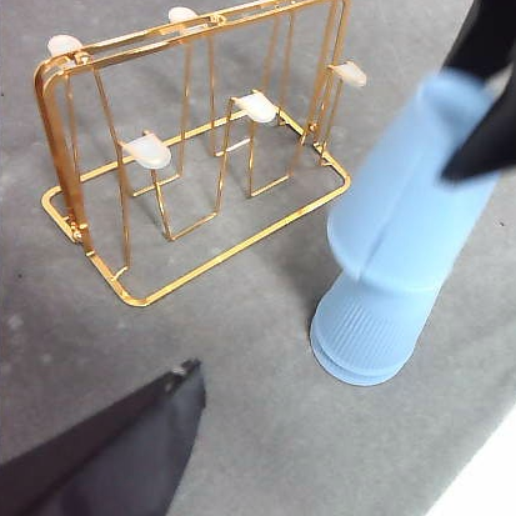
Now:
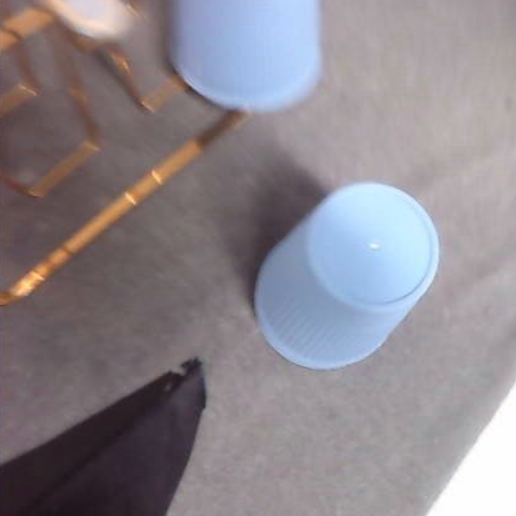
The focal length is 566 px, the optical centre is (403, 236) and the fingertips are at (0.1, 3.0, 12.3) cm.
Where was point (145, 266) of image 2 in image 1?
[237, 295]
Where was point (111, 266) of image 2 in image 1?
[215, 292]
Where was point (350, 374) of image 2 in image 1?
[375, 392]
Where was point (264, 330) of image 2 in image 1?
[315, 349]
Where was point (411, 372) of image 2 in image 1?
[422, 399]
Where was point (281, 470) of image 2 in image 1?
[318, 454]
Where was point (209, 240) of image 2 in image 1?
[283, 284]
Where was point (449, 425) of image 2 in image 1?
[449, 443]
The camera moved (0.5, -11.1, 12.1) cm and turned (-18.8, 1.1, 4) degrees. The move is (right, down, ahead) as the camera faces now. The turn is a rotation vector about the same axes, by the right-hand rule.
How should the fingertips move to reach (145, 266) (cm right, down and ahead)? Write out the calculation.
Match in image 1: (237, 295)
Lens distortion: small
With the camera's turn undone = (237, 295) rotated by (18.8, -1.1, -4) degrees = (220, 119)
Shift in y = 119 - 266 = -147 px
Pixels from centre = 119 - 236 = -117 px
Depth = (focal length * move down - pixels from centre * move ahead) / shift = (566 * (-11.1) - (-117) * 12.1) / (-147) = (-6282.6 - (-1415.7)) / (-147) = -4866.9 / (-147) = 33.1 cm
Right of the camera = (x - centre x) * depth / focal length = (145 - 403) * 33.1 / 566 = -15.1 cm
Down from the camera = (y - centre y) * depth / focal length = (266 - 236) * 33.1 / 566 = 1.8 cm
Offset = (right, down, depth) - fingertips = (-15.1, 1.8, 33.1) - (0.1, 3.0, 12.3) = (-15.2, -1.2, 20.8) cm
Would the fingertips close on that exact spot? no
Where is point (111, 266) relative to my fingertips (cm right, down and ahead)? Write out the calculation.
Match in image 1: (215, 292)
Lens distortion: small
With the camera's turn undone = (215, 292) rotated by (18.8, -1.1, -4) degrees = (197, 118)
Shift in y = 118 - 266 = -148 px
Pixels from centre = 118 - 236 = -118 px
Depth = (focal length * move down - pixels from centre * move ahead) / shift = (566 * (-11.1) - (-118) * 12.1) / (-148) = (-6282.6 - (-1427.8)) / (-148) = -4854.8 / (-148) = 32.8 cm
Right of the camera ≈ -16.7 cm
Down from the camera ≈ 1.7 cm
Offset = (right, down, depth) - fingertips = (-16.7, 1.7, 32.8) - (0.1, 3.0, 12.3) = (-16.8, -1.3, 20.5) cm
Would the fingertips close on that exact spot? no
